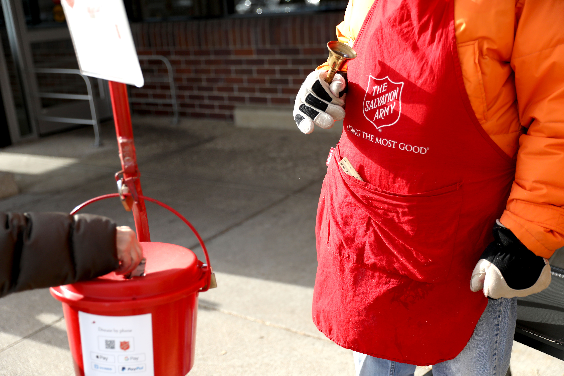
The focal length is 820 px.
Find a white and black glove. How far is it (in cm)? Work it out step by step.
Pixel: (509, 268)
Edges: (478, 261), (550, 277)
Size in the image = √((550 − 478)² + (277 − 261)²) = 74 px
Physical size ≈ 13.3 cm
Distance = focal length × physical size ÷ size in the image = 820 × 13.3 ÷ 74 = 147.4 cm
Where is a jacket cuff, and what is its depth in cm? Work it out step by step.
Pixel: (93, 246)
Edges: (92, 215), (95, 277)
Size in the image = √((95 − 92)² + (277 − 215)²) = 62 px
Physical size ≈ 10.7 cm
Distance = focal length × physical size ÷ size in the image = 820 × 10.7 ÷ 62 = 141.5 cm
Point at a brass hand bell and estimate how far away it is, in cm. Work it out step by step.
Pixel: (338, 57)
Edges: (327, 83), (344, 43)
Size in the image = √((344 − 327)² + (83 − 43)²) = 43 px
Physical size ≈ 8.3 cm
Distance = focal length × physical size ÷ size in the image = 820 × 8.3 ÷ 43 = 158.3 cm
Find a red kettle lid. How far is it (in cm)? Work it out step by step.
Pixel: (154, 280)
Edges: (64, 289), (199, 262)
Size in the image = √((199 − 64)² + (289 − 262)²) = 138 px
Physical size ≈ 25.5 cm
Distance = focal length × physical size ÷ size in the image = 820 × 25.5 ÷ 138 = 151.5 cm
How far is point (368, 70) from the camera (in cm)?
156.2
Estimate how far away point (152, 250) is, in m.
1.612
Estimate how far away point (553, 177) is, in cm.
142.1
